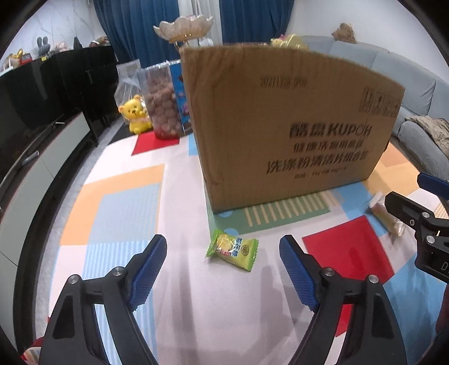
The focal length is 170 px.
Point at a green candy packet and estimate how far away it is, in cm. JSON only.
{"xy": [239, 251], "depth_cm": 13.6}
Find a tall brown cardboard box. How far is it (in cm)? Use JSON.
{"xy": [284, 123], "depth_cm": 11.3}
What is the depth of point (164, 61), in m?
1.773
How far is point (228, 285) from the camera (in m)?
0.128
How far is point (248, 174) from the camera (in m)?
0.144
